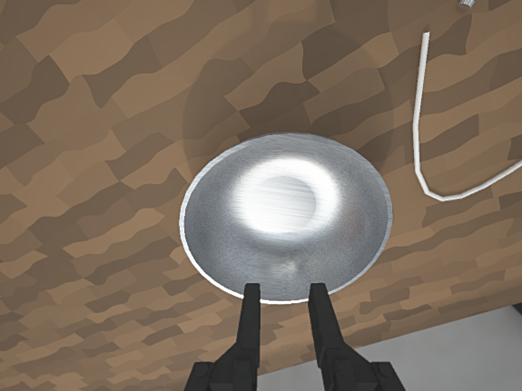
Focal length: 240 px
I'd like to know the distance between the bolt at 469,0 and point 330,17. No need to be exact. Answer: Roughly 3 inches.
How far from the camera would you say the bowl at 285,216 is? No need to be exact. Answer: Around 8 inches.
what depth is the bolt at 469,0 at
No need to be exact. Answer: I'd say 5 inches.
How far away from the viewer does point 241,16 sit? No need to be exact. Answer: Approximately 6 inches.
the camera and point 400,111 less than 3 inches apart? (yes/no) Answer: no
